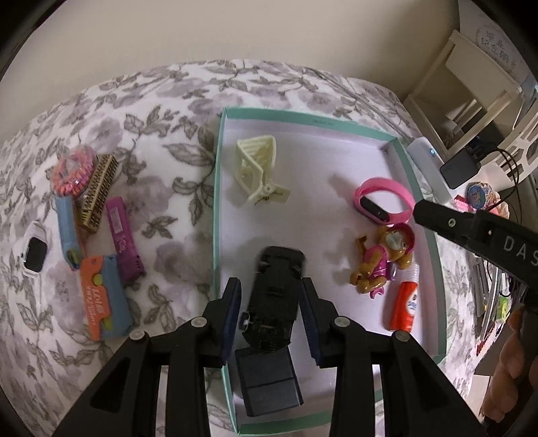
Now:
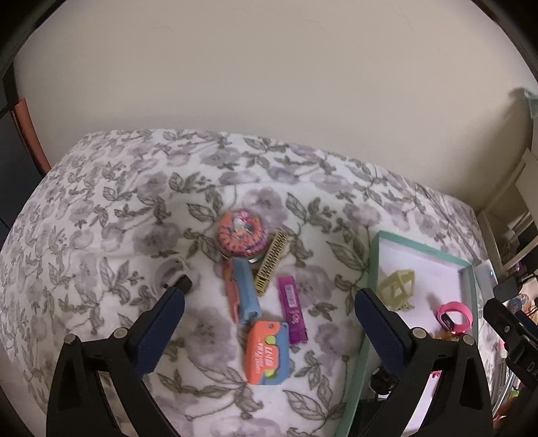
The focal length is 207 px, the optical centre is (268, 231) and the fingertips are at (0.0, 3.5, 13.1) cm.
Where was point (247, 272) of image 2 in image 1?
[63, 209]
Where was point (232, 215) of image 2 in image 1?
[65, 159]
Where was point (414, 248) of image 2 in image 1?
[294, 122]
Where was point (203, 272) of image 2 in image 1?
[53, 229]
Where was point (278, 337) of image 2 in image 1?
[103, 273]
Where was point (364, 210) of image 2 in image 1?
[218, 100]
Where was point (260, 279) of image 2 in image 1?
[83, 212]
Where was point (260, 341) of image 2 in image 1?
[88, 284]
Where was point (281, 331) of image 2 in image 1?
[105, 266]
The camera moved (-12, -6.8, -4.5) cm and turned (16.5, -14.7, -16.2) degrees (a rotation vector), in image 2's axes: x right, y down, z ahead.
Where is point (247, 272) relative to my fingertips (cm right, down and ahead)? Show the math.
Same point in image 1: (63, 209)
Lens distortion: too large to triangulate
Depth ~ 20.9 cm
Right of the camera ~ -2.1 cm
Down from the camera ~ 4.3 cm
Offset = (right, down, depth) - fingertips = (-2.1, 4.3, 20.9) - (0.0, 3.5, 13.1) = (-2.1, 0.8, 7.8) cm
If I closed now, would that point be between the fingertips? no
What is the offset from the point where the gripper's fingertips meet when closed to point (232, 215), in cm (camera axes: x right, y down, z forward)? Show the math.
Same point in image 1: (65, 159)
Lens distortion: too large to triangulate
Depth ~ 26.1 cm
Right of the camera = (x - centre x) * depth / focal length = (232 - 268) * 26.1 / 207 = -4.5 cm
Down from the camera = (y - centre y) * depth / focal length = (215 - 231) * 26.1 / 207 = -2.0 cm
Offset = (right, down, depth) - fingertips = (-4.5, -2.0, 26.1) - (0.0, 3.5, 13.1) = (-4.5, -5.5, 13.0) cm
If I closed now, would that point be between the fingertips? no
